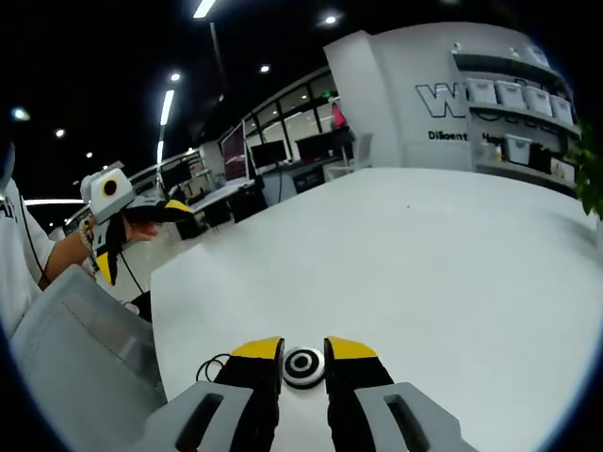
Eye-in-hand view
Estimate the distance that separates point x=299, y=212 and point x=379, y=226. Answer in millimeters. 272
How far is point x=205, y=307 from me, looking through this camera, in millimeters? 281
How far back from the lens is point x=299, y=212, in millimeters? 600
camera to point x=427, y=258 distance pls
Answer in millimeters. 264
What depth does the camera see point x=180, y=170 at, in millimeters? 2985
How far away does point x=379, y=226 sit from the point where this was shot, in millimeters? 398
